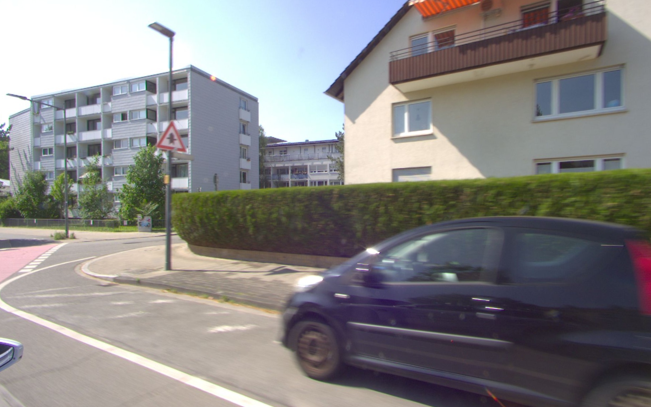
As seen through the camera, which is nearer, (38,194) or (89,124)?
(38,194)

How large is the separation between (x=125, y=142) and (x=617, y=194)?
40.8 m

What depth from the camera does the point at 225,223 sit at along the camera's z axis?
9.97 metres

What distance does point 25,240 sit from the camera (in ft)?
61.0

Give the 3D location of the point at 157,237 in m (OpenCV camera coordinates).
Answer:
(-9.16, 1.81, 19.23)

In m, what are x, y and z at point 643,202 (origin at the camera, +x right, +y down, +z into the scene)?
(4.75, -0.02, 5.12)

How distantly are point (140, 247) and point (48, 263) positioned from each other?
4.25 m

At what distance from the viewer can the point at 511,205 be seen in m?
6.05

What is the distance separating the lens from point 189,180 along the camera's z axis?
3299cm

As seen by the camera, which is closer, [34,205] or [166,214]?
[166,214]

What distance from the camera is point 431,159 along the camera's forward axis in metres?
14.4

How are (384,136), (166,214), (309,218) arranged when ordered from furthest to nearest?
(166,214), (384,136), (309,218)

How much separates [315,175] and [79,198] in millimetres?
37413

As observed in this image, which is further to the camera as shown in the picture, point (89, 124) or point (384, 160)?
point (89, 124)

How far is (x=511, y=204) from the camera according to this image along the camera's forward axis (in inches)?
238

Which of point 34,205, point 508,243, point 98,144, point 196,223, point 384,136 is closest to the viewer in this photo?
point 508,243

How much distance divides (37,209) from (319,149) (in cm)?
4412

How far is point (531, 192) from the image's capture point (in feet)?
19.4

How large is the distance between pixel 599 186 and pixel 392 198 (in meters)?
3.43

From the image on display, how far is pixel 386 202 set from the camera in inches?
286

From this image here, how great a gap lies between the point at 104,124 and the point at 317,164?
36.0 meters

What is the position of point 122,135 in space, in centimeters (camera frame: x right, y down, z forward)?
(-2089, -672, 3649)

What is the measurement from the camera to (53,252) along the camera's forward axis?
12887 mm
